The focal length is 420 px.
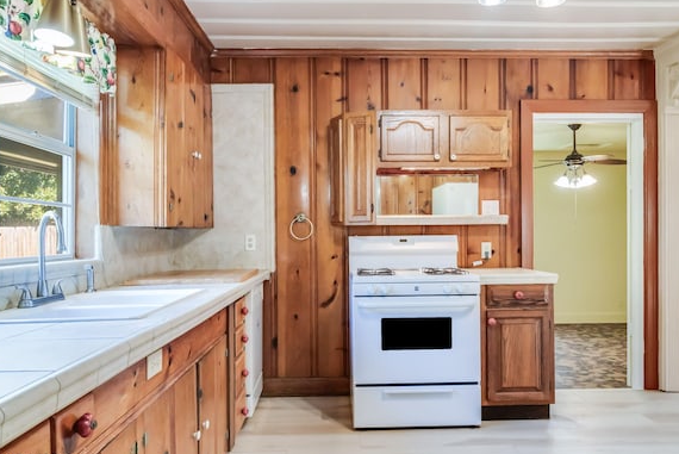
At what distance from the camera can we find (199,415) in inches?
63.9

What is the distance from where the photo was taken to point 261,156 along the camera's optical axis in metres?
2.97

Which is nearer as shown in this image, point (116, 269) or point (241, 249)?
point (116, 269)

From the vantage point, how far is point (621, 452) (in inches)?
83.6

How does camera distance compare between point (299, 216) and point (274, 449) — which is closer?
point (274, 449)

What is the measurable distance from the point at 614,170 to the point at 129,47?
5554 millimetres

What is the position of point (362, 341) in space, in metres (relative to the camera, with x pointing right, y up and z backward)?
(0.14, -0.67, -2.43)

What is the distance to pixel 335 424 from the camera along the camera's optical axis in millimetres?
2480

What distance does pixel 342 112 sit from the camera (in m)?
2.98

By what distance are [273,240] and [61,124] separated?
1417 mm

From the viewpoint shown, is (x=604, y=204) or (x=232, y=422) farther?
(x=604, y=204)

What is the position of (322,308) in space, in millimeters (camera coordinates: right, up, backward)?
(-122, -576, -2972)

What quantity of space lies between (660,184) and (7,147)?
373 cm

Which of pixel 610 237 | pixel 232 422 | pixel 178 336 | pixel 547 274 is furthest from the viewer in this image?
pixel 610 237

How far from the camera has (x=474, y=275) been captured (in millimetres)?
2448

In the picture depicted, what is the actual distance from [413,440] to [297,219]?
1.57 metres

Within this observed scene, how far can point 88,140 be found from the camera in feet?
6.60

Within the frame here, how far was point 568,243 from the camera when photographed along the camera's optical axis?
208 inches

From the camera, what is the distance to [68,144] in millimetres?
1966

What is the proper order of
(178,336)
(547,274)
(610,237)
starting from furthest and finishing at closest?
(610,237) → (547,274) → (178,336)

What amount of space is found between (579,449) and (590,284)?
3719mm

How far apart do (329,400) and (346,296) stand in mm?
712

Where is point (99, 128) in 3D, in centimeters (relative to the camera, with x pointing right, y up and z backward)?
(-115, 47, -203)
